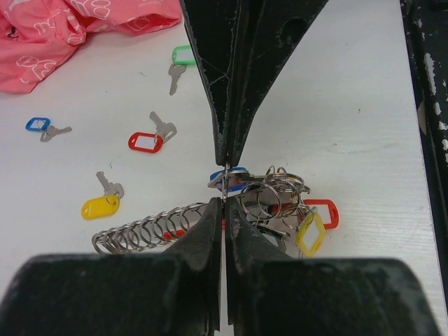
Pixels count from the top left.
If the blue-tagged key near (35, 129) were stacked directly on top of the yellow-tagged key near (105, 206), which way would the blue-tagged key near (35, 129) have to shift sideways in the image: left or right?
right
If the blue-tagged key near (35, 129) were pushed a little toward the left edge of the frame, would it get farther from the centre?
yes
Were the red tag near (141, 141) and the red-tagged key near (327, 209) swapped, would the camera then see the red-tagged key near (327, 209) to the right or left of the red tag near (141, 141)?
left
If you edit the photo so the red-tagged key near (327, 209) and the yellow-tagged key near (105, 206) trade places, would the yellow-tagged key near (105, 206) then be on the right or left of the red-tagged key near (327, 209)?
right
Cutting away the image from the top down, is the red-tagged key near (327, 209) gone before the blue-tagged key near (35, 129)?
no
